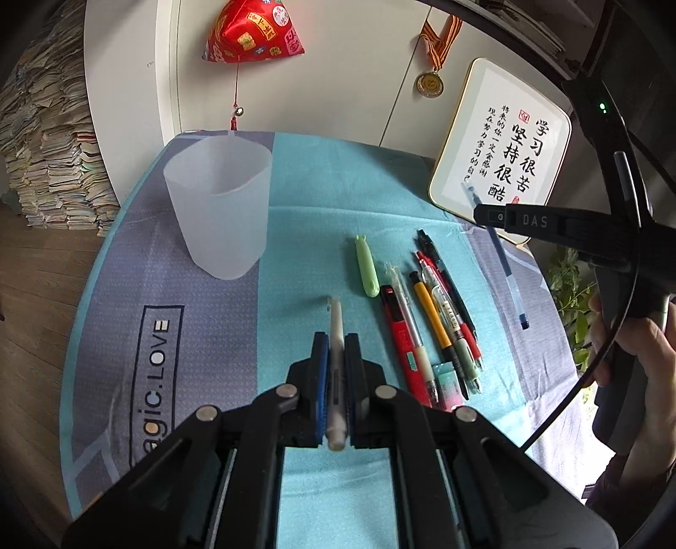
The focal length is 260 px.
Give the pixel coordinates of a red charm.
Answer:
(253,33)

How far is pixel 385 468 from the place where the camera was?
0.148 metres

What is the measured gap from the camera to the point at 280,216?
0.260 metres

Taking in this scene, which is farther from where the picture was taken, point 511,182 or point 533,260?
point 533,260

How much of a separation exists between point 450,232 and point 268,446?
1.040 feet

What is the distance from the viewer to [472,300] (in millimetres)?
257

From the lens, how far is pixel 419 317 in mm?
230

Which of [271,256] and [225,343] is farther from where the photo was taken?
[271,256]

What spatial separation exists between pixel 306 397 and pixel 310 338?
121 mm

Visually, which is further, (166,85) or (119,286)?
(166,85)

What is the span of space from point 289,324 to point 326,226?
0.115 meters

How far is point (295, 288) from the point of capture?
8.60 inches

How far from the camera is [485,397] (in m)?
0.196

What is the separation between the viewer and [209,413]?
6.4cm

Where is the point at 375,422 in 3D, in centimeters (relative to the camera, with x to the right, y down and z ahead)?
(1.1, 4.6, 7.1)

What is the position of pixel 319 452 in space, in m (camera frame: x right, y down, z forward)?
(-0.014, 0.122, 0.149)

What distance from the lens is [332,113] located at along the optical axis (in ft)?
1.725

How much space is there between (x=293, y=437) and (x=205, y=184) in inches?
7.17
